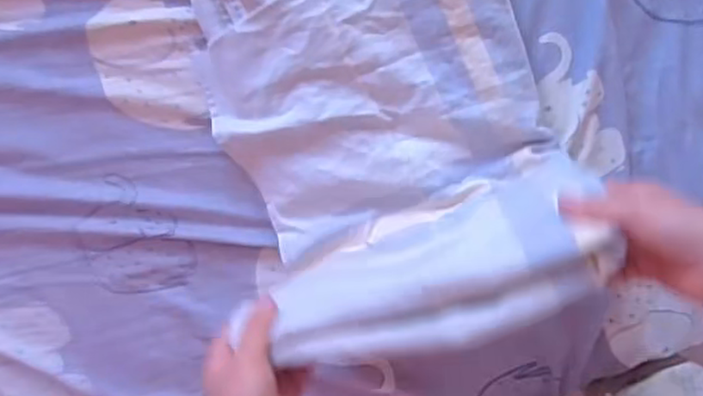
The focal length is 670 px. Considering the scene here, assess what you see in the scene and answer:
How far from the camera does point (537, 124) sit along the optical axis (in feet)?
2.160

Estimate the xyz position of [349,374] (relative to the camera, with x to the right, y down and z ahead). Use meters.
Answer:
(0.000, 0.193, 0.754)

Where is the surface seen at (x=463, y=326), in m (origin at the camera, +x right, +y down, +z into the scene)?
(0.081, 0.092, 0.486)

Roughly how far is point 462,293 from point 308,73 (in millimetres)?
287

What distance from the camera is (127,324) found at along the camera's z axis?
2.466 ft

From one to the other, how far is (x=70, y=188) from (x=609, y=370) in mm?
620

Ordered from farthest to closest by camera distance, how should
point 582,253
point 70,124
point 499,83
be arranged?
point 70,124 → point 499,83 → point 582,253

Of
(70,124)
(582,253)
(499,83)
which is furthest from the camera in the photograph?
(70,124)

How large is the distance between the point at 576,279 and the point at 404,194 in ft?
0.871

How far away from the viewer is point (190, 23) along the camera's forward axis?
695 millimetres

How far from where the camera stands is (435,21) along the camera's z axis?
63.8 centimetres

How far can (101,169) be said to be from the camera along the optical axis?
722mm

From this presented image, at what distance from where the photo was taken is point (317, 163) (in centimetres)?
68.1

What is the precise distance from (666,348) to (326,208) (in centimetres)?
40.2

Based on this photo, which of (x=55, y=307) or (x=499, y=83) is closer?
(x=499, y=83)

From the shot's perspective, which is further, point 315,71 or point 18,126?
point 18,126

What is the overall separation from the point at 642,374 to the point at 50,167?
692 millimetres

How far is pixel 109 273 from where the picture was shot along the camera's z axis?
741 millimetres

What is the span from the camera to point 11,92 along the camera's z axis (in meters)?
0.720

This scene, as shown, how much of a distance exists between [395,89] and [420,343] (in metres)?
0.272

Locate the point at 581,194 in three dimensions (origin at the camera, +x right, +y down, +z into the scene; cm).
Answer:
(17.1, -0.2, 49.3)

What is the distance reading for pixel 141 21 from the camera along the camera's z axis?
698mm

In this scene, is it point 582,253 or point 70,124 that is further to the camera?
point 70,124
